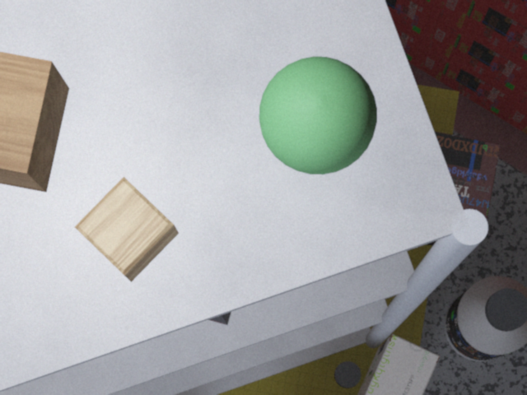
**Which one is deeper in the image, the spot at pixel 482,345 or the ball at pixel 318,115?**
the spot at pixel 482,345

**how far is it the ball at pixel 318,115 to the cap at pixel 347,374**
69.2 cm

**How far into the scene is the bottle at pixel 488,319, counting from the camera?**
103.7 cm

**I need to know which is nearer the camera, the cube at pixel 127,229 or the cap at pixel 347,374.**
the cube

**Tell me the distance from the camera to the spot at pixel 71,47.**
55.3 cm

**Next: the spot at pixel 449,336 or the spot at pixel 336,163, which is closer to the camera?**
the spot at pixel 336,163

**the depth at the spot at pixel 448,27?**
193.2 cm

**How far is the spot at pixel 422,342 from where the picture was taken?**
119.0 cm

